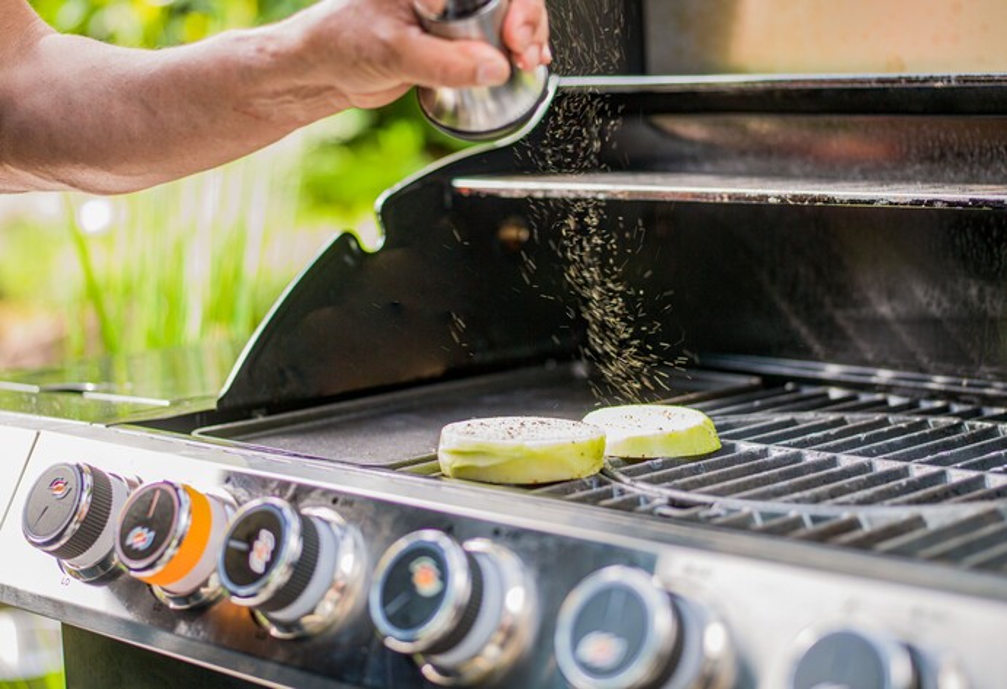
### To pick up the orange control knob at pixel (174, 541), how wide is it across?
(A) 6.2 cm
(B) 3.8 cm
(A) 6.2 cm

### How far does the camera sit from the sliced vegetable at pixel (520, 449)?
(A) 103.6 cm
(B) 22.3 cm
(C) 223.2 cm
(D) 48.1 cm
(A) 103.6 cm

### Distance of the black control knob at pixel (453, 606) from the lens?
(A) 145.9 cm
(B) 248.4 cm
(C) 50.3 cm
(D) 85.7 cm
(D) 85.7 cm

